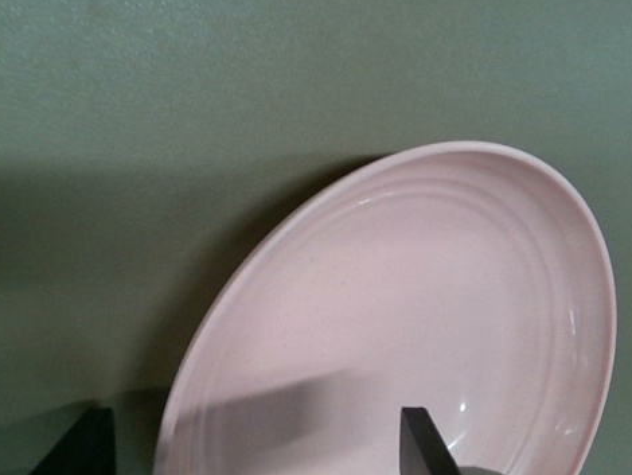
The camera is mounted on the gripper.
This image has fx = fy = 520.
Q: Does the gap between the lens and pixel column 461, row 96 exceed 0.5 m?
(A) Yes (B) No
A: B
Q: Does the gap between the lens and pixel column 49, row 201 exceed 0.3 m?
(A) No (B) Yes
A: A
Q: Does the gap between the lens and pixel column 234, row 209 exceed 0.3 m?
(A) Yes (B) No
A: B
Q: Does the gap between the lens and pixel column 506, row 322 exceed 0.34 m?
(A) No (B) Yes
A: A
